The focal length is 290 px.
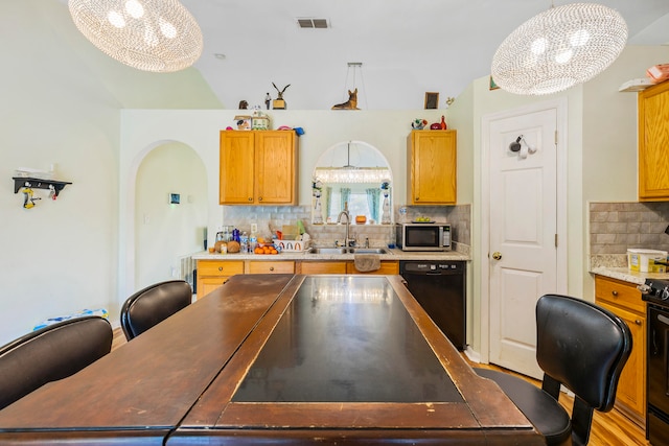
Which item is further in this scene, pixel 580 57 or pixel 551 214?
pixel 551 214

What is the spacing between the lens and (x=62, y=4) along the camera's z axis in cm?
280

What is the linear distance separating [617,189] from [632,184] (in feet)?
0.42

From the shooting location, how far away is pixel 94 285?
320cm

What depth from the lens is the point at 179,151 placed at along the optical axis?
448 centimetres

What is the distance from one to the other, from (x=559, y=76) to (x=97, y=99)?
13.8 ft

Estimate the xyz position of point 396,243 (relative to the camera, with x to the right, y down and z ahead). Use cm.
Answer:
(77, 26, 356)

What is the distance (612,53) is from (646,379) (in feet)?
6.29

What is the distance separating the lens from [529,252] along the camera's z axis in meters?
2.52

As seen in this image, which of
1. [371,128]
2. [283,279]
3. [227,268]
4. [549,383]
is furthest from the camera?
[371,128]

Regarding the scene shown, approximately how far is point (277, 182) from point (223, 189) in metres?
0.62

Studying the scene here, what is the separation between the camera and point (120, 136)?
3510 millimetres

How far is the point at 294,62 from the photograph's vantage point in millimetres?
3852

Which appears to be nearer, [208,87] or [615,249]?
[615,249]

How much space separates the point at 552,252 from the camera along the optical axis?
2395 mm

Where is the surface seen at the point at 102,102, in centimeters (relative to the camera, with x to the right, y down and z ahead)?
(-261, -136, 325)

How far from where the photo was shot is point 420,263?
291 cm

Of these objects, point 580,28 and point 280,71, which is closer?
point 580,28

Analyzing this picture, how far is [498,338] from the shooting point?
269cm

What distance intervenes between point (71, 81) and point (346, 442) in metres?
4.01

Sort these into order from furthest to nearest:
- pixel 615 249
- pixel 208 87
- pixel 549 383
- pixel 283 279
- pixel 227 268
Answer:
1. pixel 208 87
2. pixel 227 268
3. pixel 615 249
4. pixel 283 279
5. pixel 549 383

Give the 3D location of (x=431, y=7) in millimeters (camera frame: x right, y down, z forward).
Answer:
(942, -2098, 2801)

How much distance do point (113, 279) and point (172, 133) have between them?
6.25 feet
